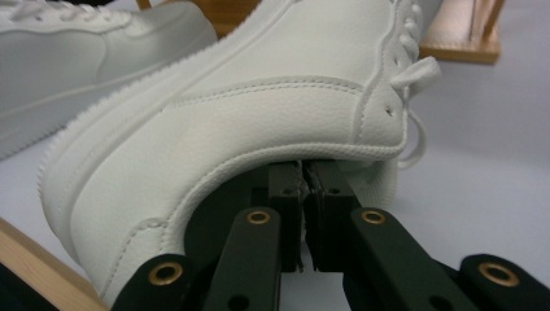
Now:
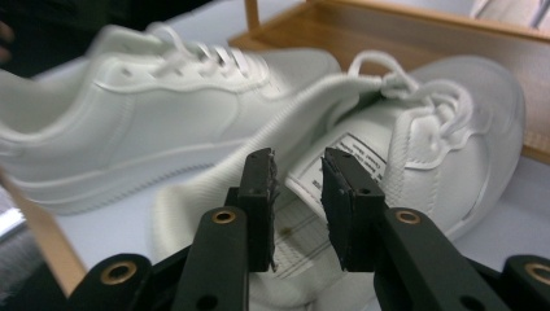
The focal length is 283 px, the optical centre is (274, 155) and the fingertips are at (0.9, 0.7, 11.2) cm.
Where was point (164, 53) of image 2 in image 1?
[15, 4]
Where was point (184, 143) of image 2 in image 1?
[64, 86]
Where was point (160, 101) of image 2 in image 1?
[22, 43]
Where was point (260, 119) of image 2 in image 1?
[130, 56]
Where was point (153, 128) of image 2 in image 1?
[26, 72]
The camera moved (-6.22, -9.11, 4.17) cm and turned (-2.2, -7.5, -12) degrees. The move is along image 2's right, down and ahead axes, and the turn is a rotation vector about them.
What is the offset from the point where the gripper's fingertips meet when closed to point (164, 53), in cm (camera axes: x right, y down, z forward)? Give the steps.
In image 1: (15, 4)
Lens distortion: small
With the camera's turn undone = (15, 4) rotated by (2.2, 7.5, 12) degrees = (105, -39)
Shift in y = -39 - 53 = -92 px
Pixels from centre = -39 - 155 = -194 px
Depth = (focal length × move down - pixels from centre × move ahead) / shift = (283 × (-9.11) - (-194) × 4.17) / (-92) = (-2578.13 - (-808.98)) / (-92) = -1769.15 / (-92) = 19.2 cm
Right of the camera = (x - centre x) × depth / focal length = (164 - 274) × 19.2 / 283 = -7.5 cm
Down from the camera = (y - centre y) × depth / focal length = (53 - 155) × 19.2 / 283 = -6.9 cm
Offset = (right, down, depth) - fingertips = (-7.5, -6.9, 19.2) - (0.9, 0.7, 11.2) = (-8.4, -7.6, 8.0) cm
Between the fingers? no
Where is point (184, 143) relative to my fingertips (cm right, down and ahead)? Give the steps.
In image 1: (64, 86)
Lens distortion: small
With the camera's turn undone = (64, 86) rotated by (2.2, 7.5, 12) degrees = (132, 44)
Shift in y = 44 - 143 = -99 px
Pixels from centre = 44 - 155 = -111 px
Depth = (focal length × move down - pixels from centre × move ahead) / shift = (283 × (-9.11) - (-111) × 4.17) / (-99) = (-2578.13 - (-462.87)) / (-99) = -2115.26 / (-99) = 21.4 cm
Right of the camera = (x - centre x) × depth / focal length = (184 - 274) × 21.4 / 283 = -6.8 cm
Down from the camera = (y - centre y) × depth / focal length = (143 - 155) × 21.4 / 283 = -0.9 cm
Offset = (right, down, depth) - fingertips = (-6.8, -0.9, 21.4) - (0.9, 0.7, 11.2) = (-7.7, -1.6, 10.2) cm
Between the fingers? no
